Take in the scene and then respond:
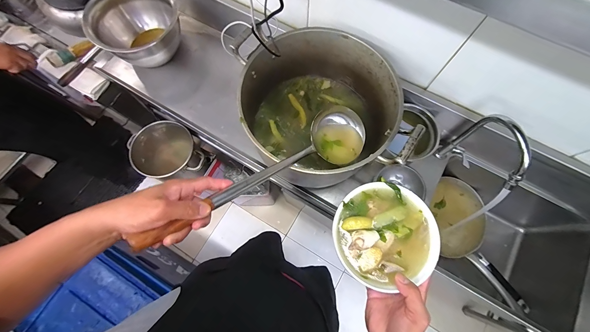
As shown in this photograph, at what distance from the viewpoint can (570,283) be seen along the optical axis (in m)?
0.753

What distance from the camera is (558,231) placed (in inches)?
33.58

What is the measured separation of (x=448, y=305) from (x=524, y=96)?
64.42 inches

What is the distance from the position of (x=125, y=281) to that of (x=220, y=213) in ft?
2.196

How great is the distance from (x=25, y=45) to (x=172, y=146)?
64.8 centimetres

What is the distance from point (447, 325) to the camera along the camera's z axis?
165.6 cm

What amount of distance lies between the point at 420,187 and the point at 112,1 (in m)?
1.197

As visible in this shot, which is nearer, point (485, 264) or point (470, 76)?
point (470, 76)

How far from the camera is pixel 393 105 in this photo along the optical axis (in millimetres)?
613

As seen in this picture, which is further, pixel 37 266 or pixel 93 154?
pixel 93 154

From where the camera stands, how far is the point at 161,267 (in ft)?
3.833

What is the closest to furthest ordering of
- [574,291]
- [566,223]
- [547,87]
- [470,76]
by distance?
[547,87] → [470,76] → [574,291] → [566,223]

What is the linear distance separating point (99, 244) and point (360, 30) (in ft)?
2.594

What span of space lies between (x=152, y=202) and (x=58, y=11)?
1375 millimetres

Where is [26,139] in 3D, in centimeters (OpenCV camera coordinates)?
(-109.5, -10.7, 101.4)

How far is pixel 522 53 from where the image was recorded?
0.559 metres

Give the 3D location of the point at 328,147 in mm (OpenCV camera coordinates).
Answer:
(84, -46, 612)

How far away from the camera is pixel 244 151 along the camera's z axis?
34.43 inches

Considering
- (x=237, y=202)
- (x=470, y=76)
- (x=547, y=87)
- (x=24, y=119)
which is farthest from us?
(x=237, y=202)

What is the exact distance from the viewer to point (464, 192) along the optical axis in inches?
37.48

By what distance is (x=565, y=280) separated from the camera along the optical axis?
770 millimetres

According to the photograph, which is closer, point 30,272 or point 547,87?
point 30,272

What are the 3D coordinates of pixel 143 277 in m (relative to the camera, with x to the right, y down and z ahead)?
(-0.635, 0.465, 1.039)
